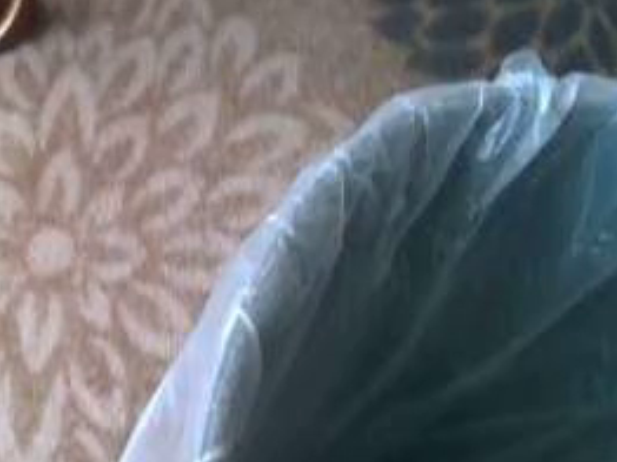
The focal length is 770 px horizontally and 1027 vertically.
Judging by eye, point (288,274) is 20 centimetres from the camera.
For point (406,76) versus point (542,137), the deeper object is point (406,76).
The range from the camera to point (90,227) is 52 centimetres.
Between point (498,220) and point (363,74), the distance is 39 centimetres.
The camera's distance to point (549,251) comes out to 24 centimetres.
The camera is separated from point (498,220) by 24 centimetres.
